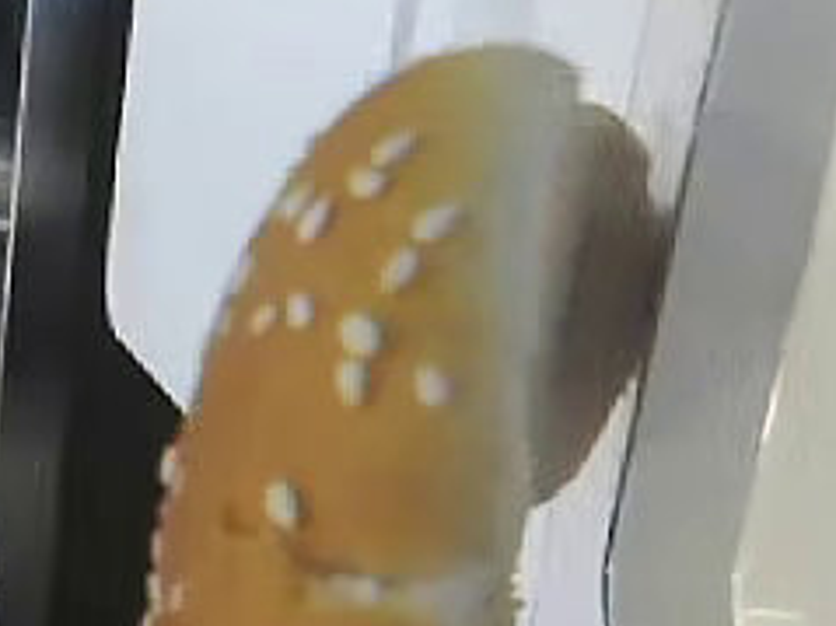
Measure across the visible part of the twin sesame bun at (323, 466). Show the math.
Actual span: about 2.0 cm
Edge pixels: (191, 419), (521, 537)
Span in pixels = sqrt((521 - 191)^2 + (537 - 419)^2) = 350 px
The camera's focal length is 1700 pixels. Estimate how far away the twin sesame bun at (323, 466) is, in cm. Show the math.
Distance = focal length * actual span / span in pixels = 1700 * 2.0 / 350 = 9.7 cm
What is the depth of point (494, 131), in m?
0.100
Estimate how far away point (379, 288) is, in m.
0.094
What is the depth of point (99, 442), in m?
0.900
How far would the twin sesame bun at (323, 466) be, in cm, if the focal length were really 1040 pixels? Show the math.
Distance = focal length * actual span / span in pixels = 1040 * 2.0 / 350 = 5.9 cm
